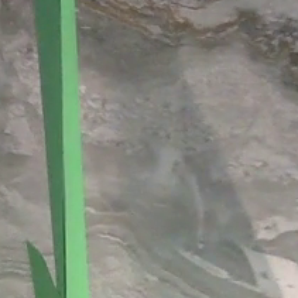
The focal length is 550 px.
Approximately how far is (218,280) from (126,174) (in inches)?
2.32

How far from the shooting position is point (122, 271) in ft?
0.728

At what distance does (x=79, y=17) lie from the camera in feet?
0.746

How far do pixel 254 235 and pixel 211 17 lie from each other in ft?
0.318

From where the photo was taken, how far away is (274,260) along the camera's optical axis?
250mm

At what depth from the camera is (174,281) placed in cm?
23.0

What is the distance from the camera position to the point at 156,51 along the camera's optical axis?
239 mm

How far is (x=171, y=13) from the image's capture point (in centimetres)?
24.4

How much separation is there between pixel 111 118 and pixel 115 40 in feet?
0.109

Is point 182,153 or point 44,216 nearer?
point 44,216

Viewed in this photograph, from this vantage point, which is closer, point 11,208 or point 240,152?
point 11,208

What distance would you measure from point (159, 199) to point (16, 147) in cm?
6.3

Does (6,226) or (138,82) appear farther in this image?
(138,82)

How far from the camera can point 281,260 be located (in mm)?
251

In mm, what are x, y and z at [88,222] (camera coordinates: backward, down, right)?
(-218, 29, -24)

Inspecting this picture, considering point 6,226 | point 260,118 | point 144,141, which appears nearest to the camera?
point 6,226

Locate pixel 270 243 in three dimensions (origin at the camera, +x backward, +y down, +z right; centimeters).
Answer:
(-25.0, 4.1, 5.1)

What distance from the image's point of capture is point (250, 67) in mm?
257

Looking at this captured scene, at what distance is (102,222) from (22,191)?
0.113ft

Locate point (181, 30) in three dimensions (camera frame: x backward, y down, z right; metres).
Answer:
(-0.245, -0.052, 0.014)

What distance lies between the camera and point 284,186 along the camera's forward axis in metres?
0.256

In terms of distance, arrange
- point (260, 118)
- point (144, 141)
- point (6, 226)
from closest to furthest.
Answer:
point (6, 226) < point (144, 141) < point (260, 118)
